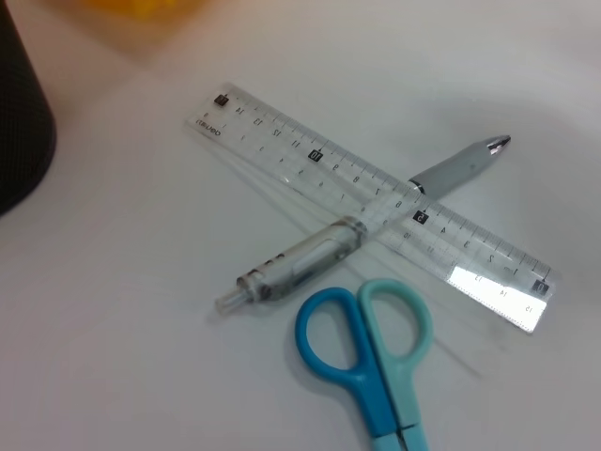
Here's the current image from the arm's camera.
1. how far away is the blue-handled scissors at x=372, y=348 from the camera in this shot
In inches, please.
About 8.3 in from the camera.
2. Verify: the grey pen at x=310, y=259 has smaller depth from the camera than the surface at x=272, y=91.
Yep.
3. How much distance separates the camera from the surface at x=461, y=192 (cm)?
Looks like 25.0 cm.
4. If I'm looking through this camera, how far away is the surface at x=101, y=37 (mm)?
It's 262 mm away.
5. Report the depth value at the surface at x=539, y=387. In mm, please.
Depth: 218 mm.
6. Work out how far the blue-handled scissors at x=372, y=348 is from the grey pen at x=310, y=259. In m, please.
Close to 0.040 m.
